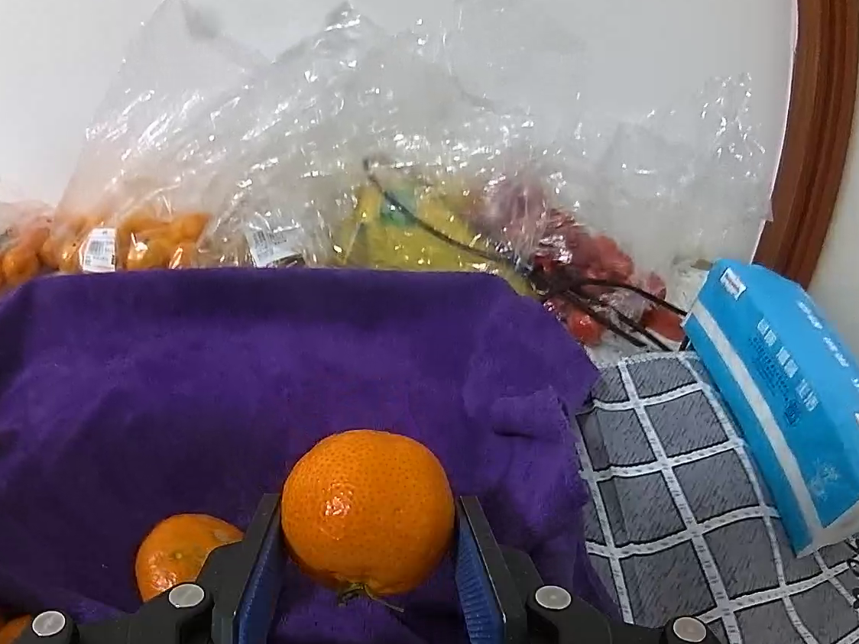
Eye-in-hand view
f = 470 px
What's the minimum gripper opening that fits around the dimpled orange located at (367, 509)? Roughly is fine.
4 cm
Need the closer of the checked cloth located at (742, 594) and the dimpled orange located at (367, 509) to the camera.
the dimpled orange
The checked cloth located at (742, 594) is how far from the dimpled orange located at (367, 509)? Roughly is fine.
16 cm
